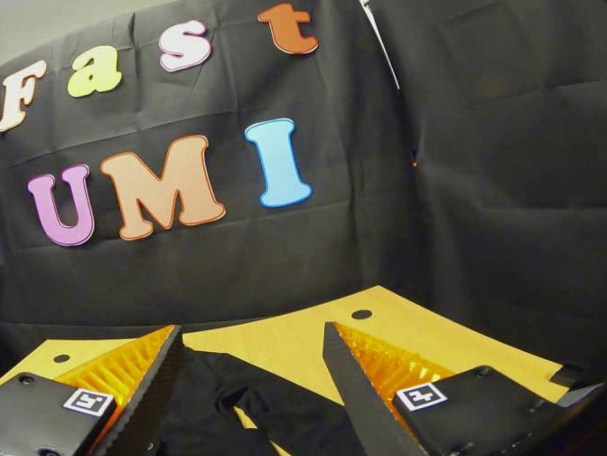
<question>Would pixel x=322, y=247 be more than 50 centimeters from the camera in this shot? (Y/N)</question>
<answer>Y</answer>
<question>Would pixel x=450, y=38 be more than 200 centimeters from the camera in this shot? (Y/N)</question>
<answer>N</answer>
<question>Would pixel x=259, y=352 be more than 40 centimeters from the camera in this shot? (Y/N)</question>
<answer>Y</answer>
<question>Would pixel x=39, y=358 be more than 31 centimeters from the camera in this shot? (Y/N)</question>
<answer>Y</answer>
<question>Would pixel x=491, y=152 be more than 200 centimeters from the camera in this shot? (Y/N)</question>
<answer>N</answer>
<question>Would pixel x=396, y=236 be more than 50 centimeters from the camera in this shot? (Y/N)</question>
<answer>Y</answer>
